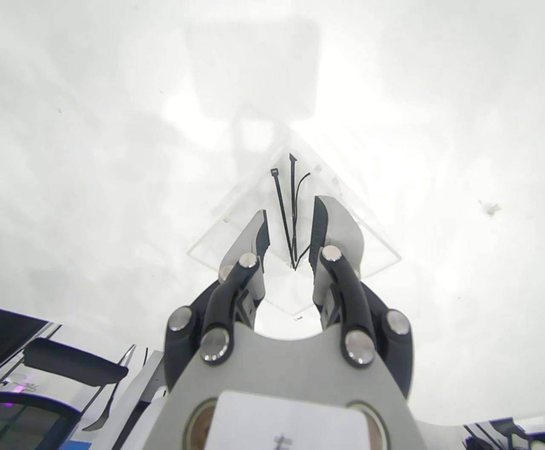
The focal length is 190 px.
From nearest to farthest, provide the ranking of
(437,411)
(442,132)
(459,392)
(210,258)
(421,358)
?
(442,132), (210,258), (421,358), (459,392), (437,411)

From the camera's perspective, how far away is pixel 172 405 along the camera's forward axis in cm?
4.8

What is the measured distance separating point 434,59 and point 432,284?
7.17 inches

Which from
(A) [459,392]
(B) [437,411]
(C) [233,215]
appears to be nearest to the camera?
(C) [233,215]

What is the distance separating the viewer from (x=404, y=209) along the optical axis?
0.461 feet

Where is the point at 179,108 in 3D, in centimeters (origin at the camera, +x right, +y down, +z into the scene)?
(-6.5, -6.0, 11.3)

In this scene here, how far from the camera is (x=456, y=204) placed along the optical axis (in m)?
0.136

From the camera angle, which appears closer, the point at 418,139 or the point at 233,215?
the point at 418,139

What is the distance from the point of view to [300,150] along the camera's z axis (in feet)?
0.401

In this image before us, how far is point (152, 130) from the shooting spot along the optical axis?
12.0 cm

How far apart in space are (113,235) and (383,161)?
23.0cm

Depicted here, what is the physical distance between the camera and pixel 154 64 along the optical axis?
0.102 metres

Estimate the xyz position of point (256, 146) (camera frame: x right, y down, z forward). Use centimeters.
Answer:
(-2.1, -4.1, 12.2)

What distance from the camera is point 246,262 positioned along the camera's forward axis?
8.6 centimetres

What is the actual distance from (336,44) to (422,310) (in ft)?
0.819

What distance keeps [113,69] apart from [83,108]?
0.113 feet

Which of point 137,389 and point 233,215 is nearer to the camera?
point 233,215

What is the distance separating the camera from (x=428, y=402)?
0.347 metres

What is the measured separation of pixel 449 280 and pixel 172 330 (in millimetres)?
222

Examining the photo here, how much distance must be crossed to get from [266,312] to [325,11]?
10.12 inches

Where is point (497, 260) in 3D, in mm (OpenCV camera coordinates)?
(178, 43, 161)

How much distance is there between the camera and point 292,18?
9.0 centimetres

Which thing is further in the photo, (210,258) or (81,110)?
(210,258)
